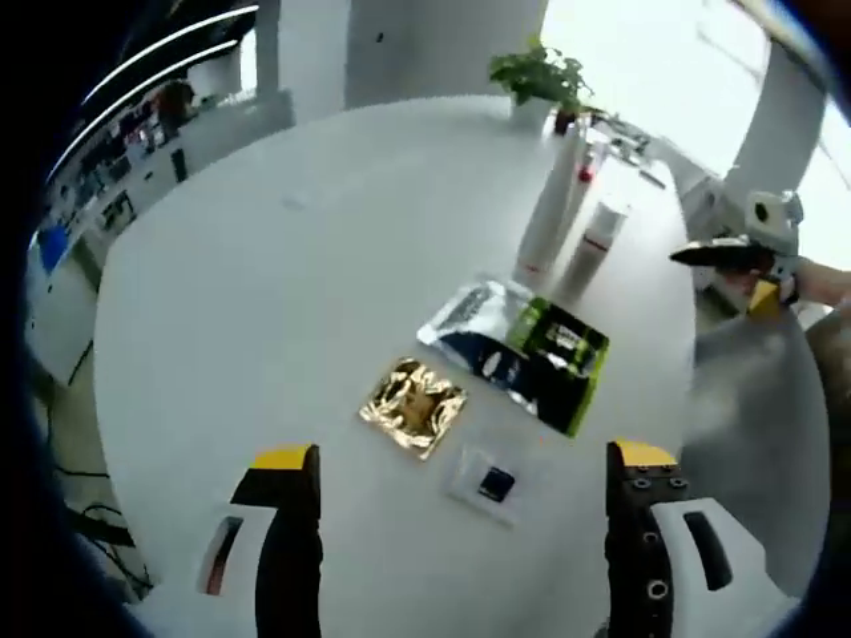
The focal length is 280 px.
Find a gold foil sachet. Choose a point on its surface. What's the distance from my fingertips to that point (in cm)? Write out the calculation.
Where the fingertips would meet: pixel (447, 436), depth ≈ 12.4 cm
Gold foil sachet: pixel (415, 406), depth ≈ 20.6 cm
Ahead = object depth − fingertip depth = 20.6 − 12.4 = 8.2 cm
Right of the fingertips ≈ -2.6 cm
Down from the fingertips ≈ 0.9 cm
Distance = √(ahead² + right² + down²) = √(8.2² + (-2.6)² + 0.9²) = 8.6 cm
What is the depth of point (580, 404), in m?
0.22
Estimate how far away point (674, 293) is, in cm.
34.1
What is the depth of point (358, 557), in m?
0.13
